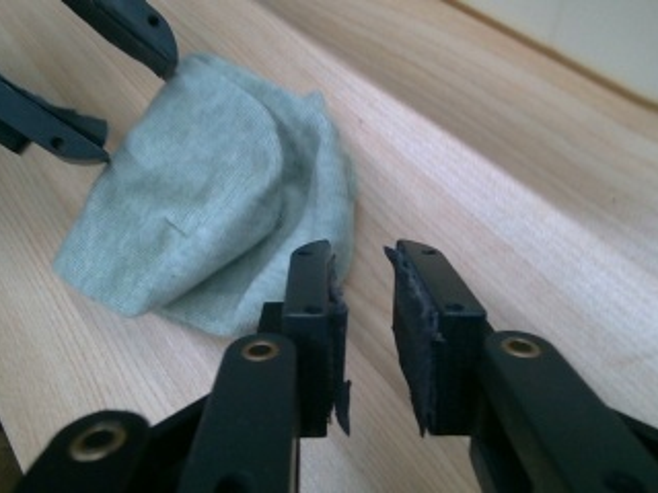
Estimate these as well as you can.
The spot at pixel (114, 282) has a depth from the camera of 12.5 centimeters.
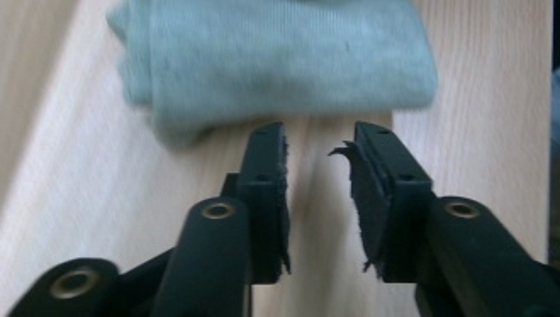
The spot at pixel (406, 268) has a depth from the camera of 8.1 centimeters.
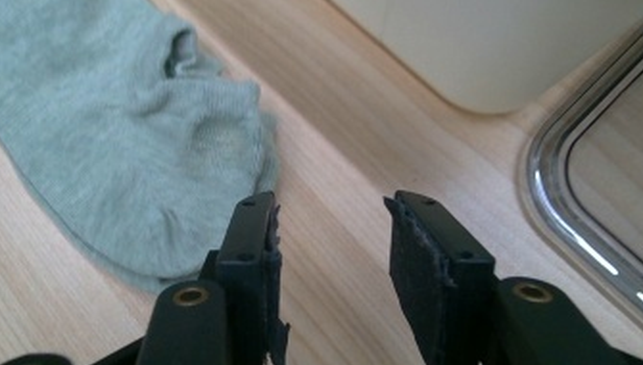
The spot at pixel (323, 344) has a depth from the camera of 13.9 centimeters.
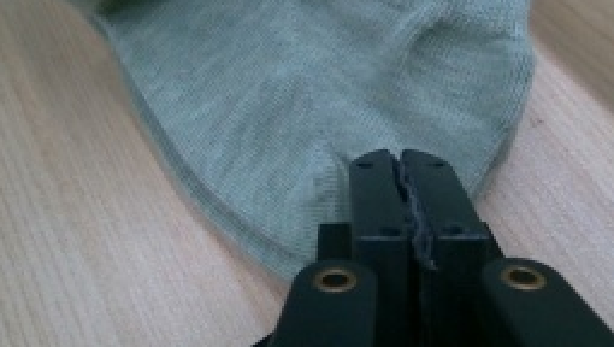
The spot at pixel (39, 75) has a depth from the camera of 14.4 centimeters.
